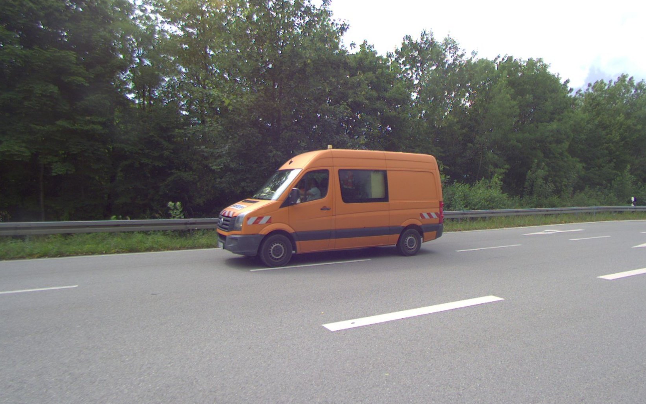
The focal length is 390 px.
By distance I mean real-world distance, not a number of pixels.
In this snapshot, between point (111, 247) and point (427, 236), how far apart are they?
827 centimetres

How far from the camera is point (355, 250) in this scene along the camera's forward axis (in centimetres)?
1017

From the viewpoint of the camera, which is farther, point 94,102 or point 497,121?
point 497,121

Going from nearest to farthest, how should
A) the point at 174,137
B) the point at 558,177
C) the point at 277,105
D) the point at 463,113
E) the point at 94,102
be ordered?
1. the point at 277,105
2. the point at 94,102
3. the point at 174,137
4. the point at 558,177
5. the point at 463,113

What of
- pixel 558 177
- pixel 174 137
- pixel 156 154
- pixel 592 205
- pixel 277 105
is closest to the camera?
pixel 277 105

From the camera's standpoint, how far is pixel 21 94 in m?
14.2

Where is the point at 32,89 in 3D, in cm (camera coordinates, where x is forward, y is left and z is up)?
(1367, 1010, 378)

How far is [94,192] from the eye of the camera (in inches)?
806

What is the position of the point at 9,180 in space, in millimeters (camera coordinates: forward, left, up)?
(16486, 13094, 869)

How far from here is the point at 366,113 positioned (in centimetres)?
2155

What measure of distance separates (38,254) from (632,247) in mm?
15909

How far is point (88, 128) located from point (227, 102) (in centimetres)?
664

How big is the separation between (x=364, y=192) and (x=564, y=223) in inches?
568

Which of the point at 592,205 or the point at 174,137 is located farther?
the point at 592,205

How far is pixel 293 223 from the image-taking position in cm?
860

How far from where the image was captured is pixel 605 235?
1424 centimetres

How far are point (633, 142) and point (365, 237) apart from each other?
44026 millimetres

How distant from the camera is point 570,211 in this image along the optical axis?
22.2m

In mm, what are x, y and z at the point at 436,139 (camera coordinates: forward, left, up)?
(29370, -8642, 4605)

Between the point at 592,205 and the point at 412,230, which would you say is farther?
the point at 592,205

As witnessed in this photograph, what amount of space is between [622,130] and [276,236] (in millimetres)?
38029

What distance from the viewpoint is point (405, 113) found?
72.5 feet

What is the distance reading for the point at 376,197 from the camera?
9.50m
